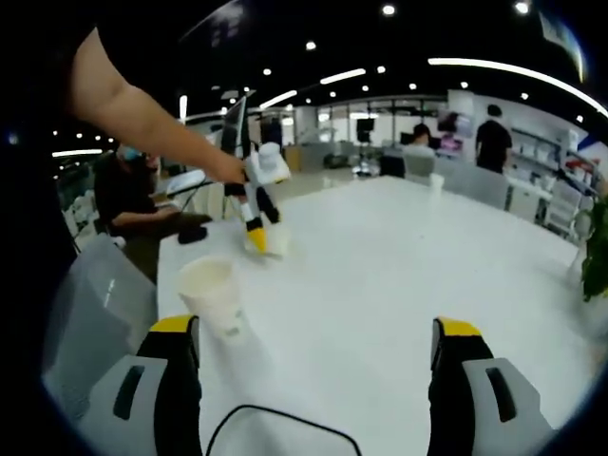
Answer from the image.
What's the camera's distance to the printed cup located at column 274, row 242? Answer in centimeters. Leave out the unit.

42

What's the camera's distance to the point at column 304, row 384? Answer in centimeters. Leave out the unit.

18

What's the camera's distance to the point at column 359, row 161? Answer in centimeters. Leave out the unit.

535

What's the camera's distance to the point at column 363, row 284? Answer in centimeters. Leave out the unit.

34

What's the camera's distance to the point at column 251, row 186? Answer in centimeters. Leave out the unit.

37

